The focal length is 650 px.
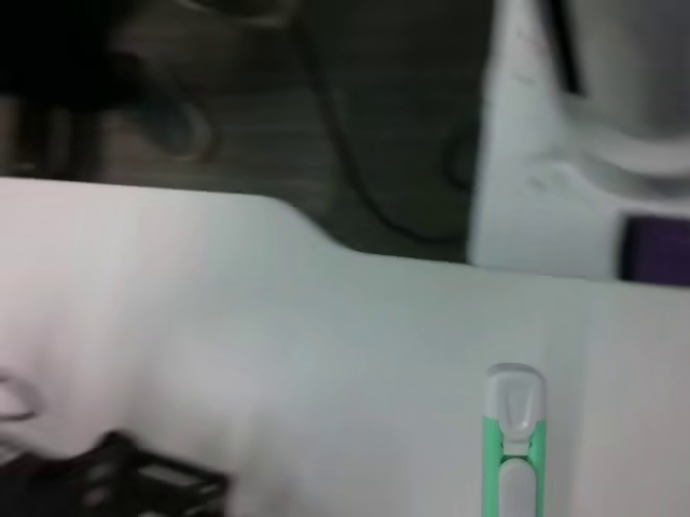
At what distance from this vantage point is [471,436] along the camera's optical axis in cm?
27.0

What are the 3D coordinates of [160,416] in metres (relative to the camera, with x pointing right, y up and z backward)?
(-0.090, -0.079, -0.336)

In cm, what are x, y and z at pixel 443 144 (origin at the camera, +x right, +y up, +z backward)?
(21.1, 23.3, -131.1)

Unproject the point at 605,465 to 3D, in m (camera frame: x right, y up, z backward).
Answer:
(0.100, -0.076, -0.247)

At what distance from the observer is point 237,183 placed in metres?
1.500

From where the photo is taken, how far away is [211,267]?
34.5 centimetres

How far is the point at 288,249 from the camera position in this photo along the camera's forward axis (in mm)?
328

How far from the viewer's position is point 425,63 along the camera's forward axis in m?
1.369

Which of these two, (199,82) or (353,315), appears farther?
(199,82)

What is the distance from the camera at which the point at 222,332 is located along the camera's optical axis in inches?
13.07

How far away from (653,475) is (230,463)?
18.2 cm

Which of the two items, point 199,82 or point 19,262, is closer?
point 19,262

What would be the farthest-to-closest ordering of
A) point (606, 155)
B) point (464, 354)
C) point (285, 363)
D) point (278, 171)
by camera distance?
point (278, 171) > point (606, 155) > point (285, 363) > point (464, 354)

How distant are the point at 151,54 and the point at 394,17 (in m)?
0.648

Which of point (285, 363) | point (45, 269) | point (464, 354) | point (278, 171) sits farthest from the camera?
point (278, 171)

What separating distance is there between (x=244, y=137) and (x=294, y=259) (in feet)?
4.087

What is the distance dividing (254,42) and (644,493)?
148.8 centimetres

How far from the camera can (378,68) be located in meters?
1.412

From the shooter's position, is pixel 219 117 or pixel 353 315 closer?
pixel 353 315

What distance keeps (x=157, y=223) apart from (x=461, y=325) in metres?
0.182

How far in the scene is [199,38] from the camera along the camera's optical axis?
5.362 ft

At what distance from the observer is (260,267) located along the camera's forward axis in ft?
1.090

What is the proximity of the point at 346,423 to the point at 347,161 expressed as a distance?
113.3cm
